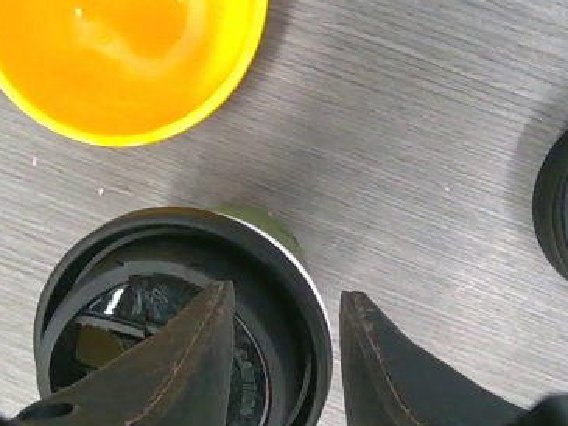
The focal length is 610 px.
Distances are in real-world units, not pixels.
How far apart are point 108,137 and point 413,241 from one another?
0.461ft

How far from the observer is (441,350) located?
28.4 centimetres

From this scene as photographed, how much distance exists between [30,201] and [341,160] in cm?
15.0

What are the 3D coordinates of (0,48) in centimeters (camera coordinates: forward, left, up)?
(22.9, 10.5, 6.1)

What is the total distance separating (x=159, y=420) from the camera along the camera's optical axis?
0.229 feet

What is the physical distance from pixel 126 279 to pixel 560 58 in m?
0.21

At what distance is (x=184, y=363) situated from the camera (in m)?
0.09

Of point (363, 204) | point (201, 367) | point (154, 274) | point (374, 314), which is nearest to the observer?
point (201, 367)

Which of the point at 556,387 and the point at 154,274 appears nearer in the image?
the point at 154,274

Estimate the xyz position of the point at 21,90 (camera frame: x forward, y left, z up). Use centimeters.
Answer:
(22.8, 9.7, 4.5)

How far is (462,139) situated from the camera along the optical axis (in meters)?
0.27

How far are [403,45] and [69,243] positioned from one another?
0.593 feet

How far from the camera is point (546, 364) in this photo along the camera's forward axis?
0.28 metres

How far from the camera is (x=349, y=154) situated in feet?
0.90

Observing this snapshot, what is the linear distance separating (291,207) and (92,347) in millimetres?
133

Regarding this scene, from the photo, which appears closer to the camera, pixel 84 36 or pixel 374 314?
pixel 374 314

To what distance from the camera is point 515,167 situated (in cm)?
26.9

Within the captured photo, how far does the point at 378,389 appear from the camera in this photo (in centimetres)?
8.4

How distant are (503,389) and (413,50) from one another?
0.533ft

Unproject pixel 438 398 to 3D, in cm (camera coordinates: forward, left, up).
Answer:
(7.9, -2.0, -2.5)

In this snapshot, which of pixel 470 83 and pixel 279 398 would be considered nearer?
pixel 279 398

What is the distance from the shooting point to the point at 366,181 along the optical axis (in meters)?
0.28

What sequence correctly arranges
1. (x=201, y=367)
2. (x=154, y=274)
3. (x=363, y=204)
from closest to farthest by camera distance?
(x=201, y=367)
(x=154, y=274)
(x=363, y=204)
